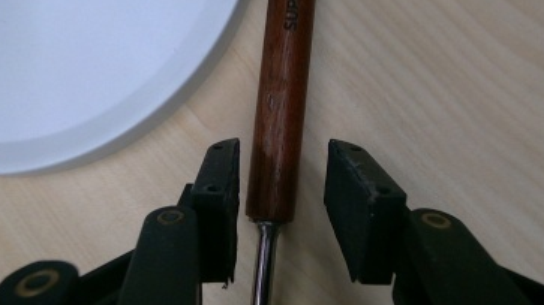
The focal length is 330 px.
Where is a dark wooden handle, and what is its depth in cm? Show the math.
Pixel: (282, 96)
Opposite edges: (259, 88), (306, 93)
Size in the image = √((306 − 259)² + (93 − 88)²) = 47 px
Physical size ≈ 1.5 cm
Distance from the camera = focal length × physical size ÷ size in the image = 330 × 1.5 ÷ 47 = 10.5 cm
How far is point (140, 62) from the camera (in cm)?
13.0
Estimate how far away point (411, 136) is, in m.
0.128
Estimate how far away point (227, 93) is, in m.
0.136
